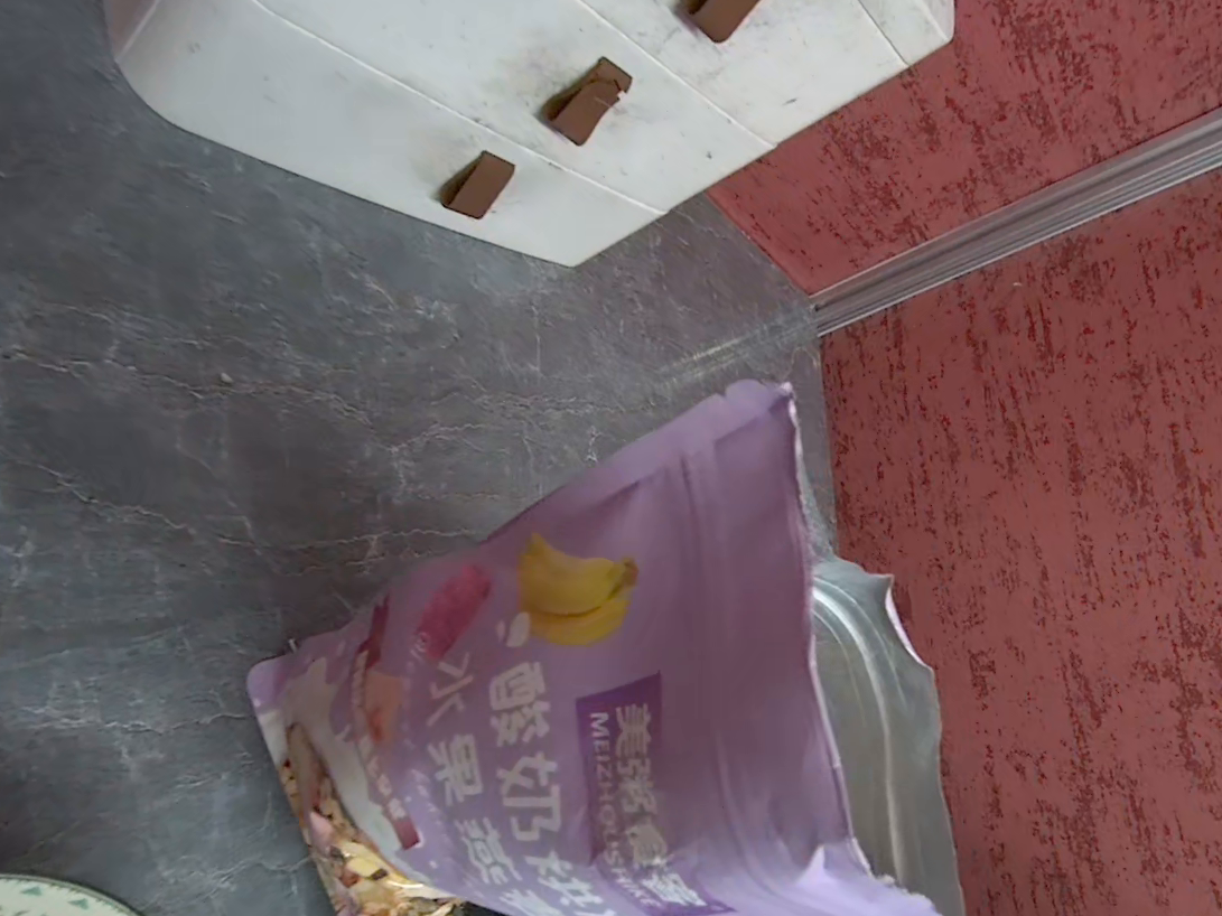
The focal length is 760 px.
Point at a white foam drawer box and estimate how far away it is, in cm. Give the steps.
Location: (518, 65)
Endpoints: (127, 79), (885, 79)
Apparent size = 885 - 127 = 758 px
Actual size: about 32.8 cm
Distance = focal length * actual size / apparent size = 760 * 32.8 / 758 = 32.9 cm
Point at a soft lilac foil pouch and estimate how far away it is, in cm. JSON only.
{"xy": [562, 718], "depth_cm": 15.8}
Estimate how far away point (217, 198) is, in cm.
31.5
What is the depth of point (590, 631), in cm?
15.7
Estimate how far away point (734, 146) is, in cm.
40.2
